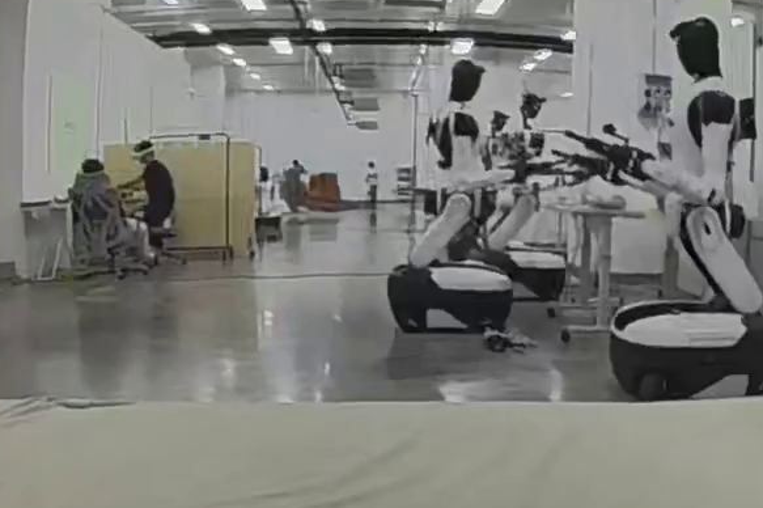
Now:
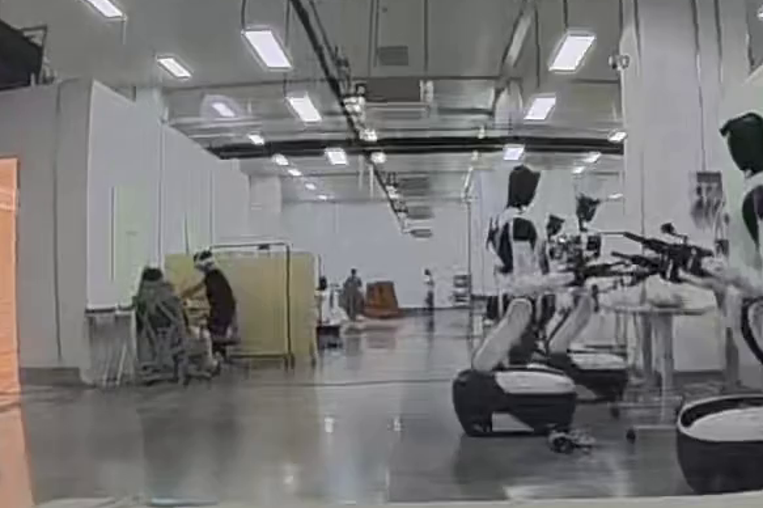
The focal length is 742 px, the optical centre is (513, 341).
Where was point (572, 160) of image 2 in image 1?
[523, 56]
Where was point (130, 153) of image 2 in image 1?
[70, 43]
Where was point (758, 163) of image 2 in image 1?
[706, 68]
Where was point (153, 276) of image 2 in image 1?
[93, 168]
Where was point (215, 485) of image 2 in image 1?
[149, 379]
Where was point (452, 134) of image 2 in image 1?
[400, 26]
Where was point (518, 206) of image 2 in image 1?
[461, 100]
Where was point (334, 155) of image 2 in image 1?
[279, 44]
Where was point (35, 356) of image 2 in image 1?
out of view
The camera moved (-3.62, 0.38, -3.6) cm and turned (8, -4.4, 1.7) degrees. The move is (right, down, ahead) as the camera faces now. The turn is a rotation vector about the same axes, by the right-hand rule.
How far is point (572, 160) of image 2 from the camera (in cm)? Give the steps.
In image 1: (523, 56)
Lens distortion: too large to triangulate
Estimated depth: about 866.5 cm
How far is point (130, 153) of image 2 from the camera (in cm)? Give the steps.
In image 1: (70, 43)
Lens distortion: too large to triangulate
Estimated depth: about 732.4 cm
